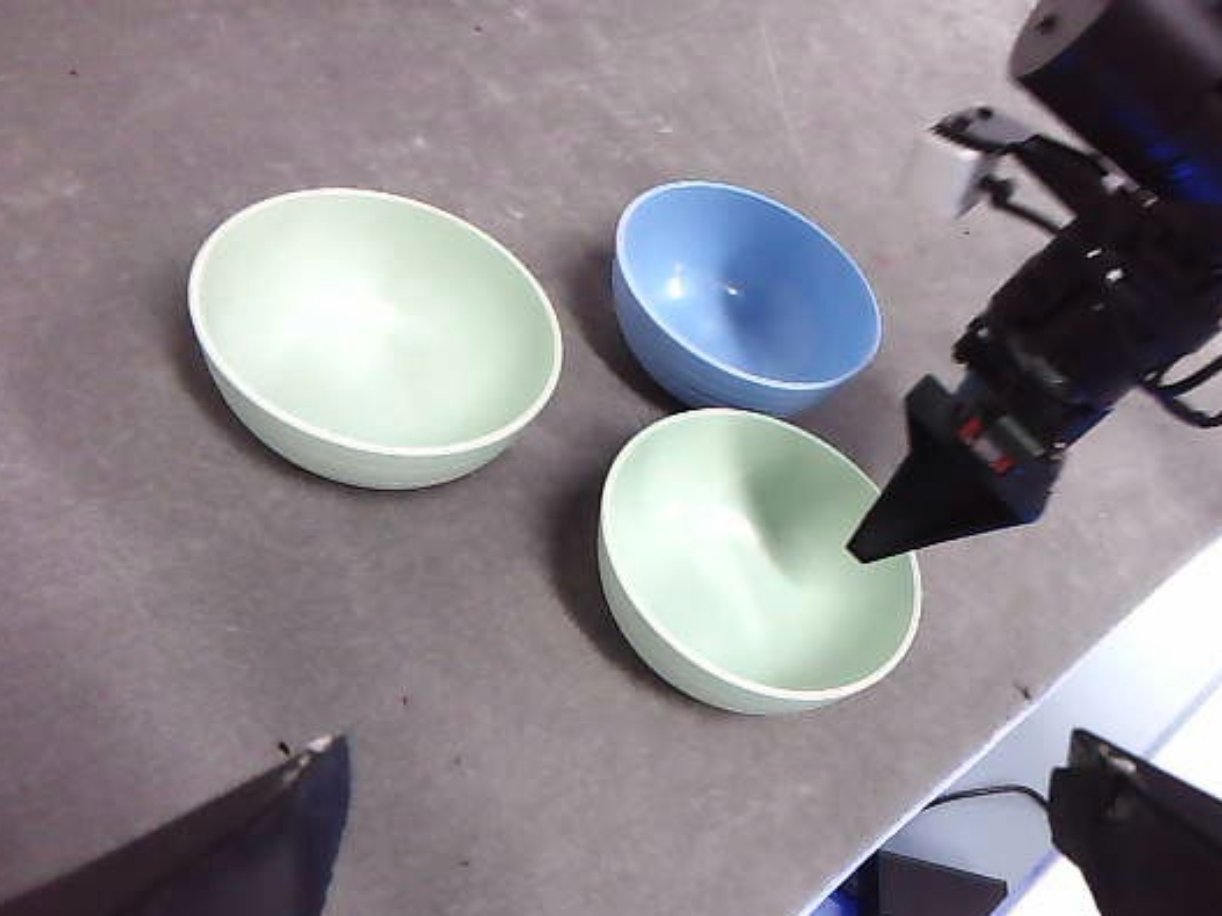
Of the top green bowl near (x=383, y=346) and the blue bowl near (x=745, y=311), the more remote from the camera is the blue bowl.
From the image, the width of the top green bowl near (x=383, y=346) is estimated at 0.135 m.
